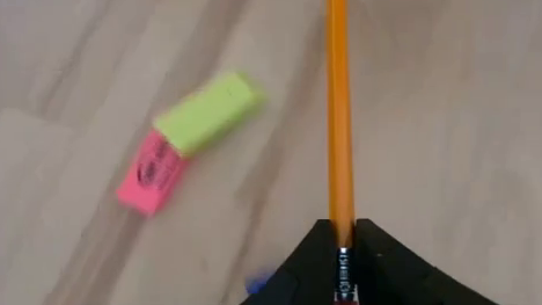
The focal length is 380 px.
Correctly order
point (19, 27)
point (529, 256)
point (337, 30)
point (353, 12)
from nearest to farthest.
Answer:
point (337, 30)
point (529, 256)
point (353, 12)
point (19, 27)

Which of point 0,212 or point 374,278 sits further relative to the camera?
point 0,212

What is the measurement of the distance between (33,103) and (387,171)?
0.178 metres

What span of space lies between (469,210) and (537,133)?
0.166 ft

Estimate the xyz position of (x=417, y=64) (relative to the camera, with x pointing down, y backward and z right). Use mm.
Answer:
(-44, -182, 73)

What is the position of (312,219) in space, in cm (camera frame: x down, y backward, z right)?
(3.0, -16.4, 1.8)

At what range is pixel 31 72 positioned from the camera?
207 millimetres

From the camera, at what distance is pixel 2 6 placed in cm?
22.3

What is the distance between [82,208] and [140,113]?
52 millimetres

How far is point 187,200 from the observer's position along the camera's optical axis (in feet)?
0.572

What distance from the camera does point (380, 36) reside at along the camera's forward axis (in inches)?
7.44

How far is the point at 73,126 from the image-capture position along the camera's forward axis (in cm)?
19.3

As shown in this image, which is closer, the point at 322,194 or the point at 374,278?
the point at 374,278

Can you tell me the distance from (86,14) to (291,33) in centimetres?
11.2

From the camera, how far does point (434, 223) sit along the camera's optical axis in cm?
15.7

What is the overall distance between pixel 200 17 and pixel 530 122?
17.3 cm

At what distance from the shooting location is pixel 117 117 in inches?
7.56

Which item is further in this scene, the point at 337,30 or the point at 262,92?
the point at 262,92

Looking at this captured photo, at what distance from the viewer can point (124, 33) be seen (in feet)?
0.682

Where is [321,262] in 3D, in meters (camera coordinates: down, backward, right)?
(0.022, -0.075, 0.010)

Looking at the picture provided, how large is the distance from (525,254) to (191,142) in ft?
0.496

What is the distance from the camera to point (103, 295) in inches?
6.51

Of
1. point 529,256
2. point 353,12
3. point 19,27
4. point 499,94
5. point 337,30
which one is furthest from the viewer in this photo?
point 19,27
